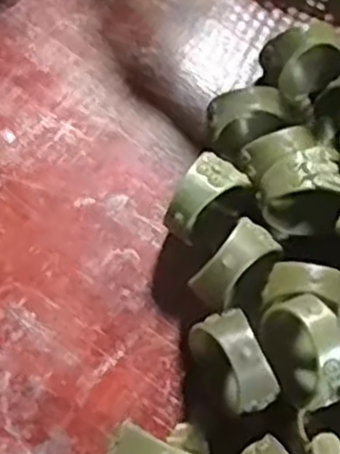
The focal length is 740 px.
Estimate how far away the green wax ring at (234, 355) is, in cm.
20.6
